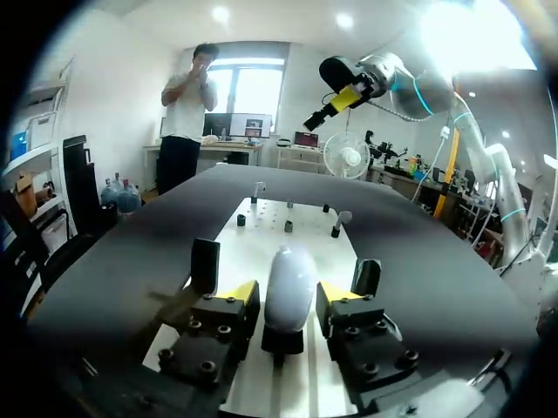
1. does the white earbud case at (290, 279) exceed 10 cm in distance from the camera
Nope
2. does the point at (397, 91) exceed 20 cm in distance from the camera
Yep
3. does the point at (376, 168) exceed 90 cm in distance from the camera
Yep
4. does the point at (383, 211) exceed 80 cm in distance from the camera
Nope
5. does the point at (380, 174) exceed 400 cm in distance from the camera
Nope
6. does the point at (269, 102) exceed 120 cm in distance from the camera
Yep
